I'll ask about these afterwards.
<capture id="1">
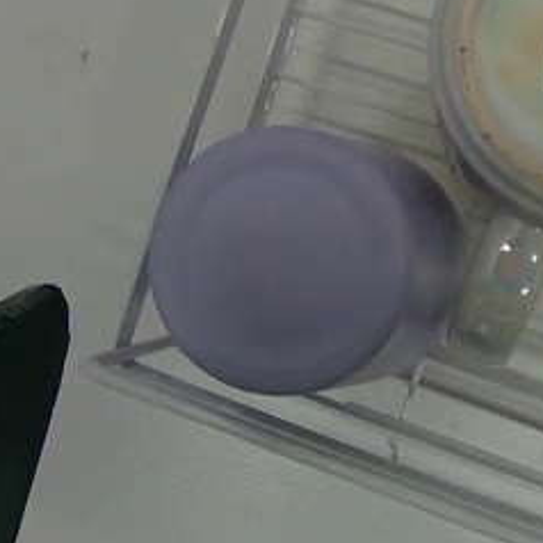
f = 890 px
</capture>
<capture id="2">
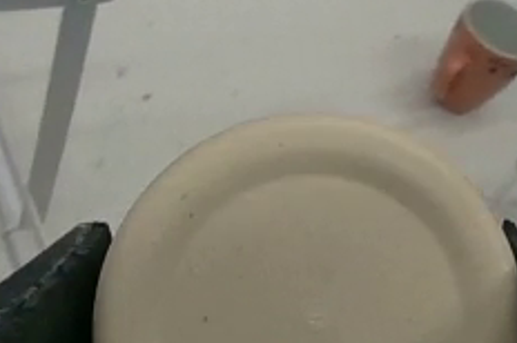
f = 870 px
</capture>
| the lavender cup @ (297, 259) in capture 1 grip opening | 80 mm |
